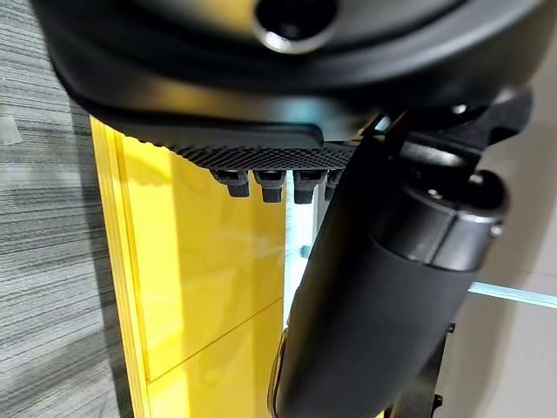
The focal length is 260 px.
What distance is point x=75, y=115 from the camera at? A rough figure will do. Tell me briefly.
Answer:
The camera is 504 mm from point x=75, y=115.
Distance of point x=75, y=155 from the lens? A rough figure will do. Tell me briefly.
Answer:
Approximately 515 mm.
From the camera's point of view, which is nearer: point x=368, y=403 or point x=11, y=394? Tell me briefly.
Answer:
The nearer one is point x=368, y=403.
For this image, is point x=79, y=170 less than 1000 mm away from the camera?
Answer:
yep
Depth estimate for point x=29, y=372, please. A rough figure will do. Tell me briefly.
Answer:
Roughly 496 mm from the viewpoint.
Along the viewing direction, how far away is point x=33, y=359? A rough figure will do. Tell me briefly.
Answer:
The camera is 499 mm from point x=33, y=359.
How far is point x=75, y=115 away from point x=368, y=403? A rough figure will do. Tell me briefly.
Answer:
About 665 mm, straight-line.
